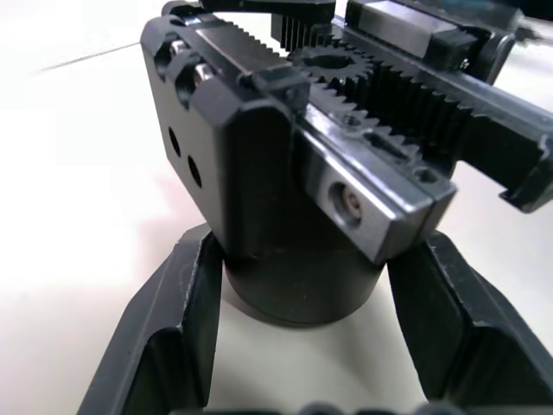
Quick one: depth of point x=215, y=306?
[A] 0.078 m
[B] 0.144 m

A

If you measured straight from point x=212, y=287 to point x=215, y=306 with a ruler, what would you get (meters)?

0.006 m.

Point x=293, y=328 is further than point x=212, y=287 by how much?
[A] 0.081 m
[B] 0.020 m
[C] 0.041 m

B

What's the camera depth reading for point x=323, y=23?
[A] 0.076 m
[B] 0.052 m

A

At what distance from the camera does point x=193, y=233 appear?
[A] 0.278 m
[B] 0.149 m
[C] 0.080 m
[D] 0.043 m

C

